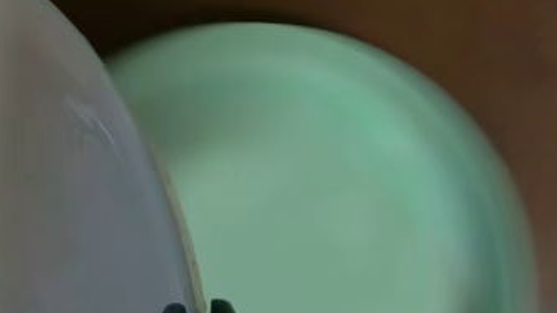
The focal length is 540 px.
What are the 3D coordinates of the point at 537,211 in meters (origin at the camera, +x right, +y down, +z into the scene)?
(0.090, 0.019, 0.208)

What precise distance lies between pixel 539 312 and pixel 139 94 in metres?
0.164

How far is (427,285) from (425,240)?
0.016 meters

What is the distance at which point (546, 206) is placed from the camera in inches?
8.19

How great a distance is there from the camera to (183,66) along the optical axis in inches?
8.15

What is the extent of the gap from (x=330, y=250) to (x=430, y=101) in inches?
2.60

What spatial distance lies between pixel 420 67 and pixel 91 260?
152 millimetres

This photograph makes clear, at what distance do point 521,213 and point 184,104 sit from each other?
12.7 centimetres

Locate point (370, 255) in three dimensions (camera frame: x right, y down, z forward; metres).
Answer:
(0.032, 0.036, 0.206)

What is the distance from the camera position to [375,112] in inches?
8.21

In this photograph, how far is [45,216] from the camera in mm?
100

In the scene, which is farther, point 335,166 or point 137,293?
point 335,166

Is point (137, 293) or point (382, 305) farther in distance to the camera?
point (382, 305)

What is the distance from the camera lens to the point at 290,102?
0.208 metres

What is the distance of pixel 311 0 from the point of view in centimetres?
21.4

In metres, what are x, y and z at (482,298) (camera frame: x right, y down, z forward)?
(0.071, 0.050, 0.206)

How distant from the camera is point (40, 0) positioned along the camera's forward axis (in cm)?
21.6

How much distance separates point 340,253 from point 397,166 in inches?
1.50

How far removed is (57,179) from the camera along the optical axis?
99mm

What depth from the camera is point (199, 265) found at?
20.6 centimetres

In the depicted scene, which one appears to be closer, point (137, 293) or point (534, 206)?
point (137, 293)
